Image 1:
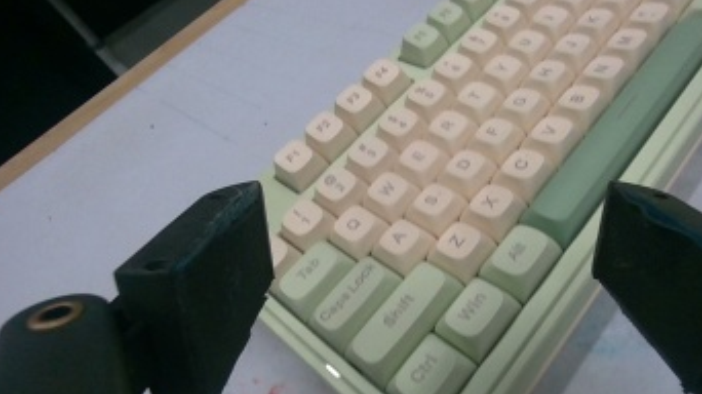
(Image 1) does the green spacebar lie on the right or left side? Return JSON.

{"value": "right"}

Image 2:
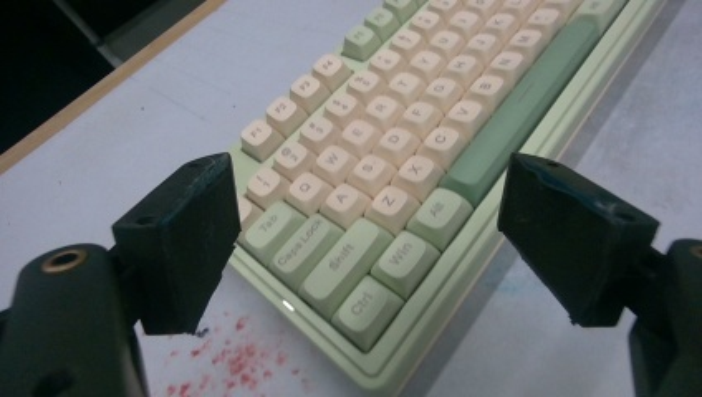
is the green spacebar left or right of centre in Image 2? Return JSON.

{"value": "right"}

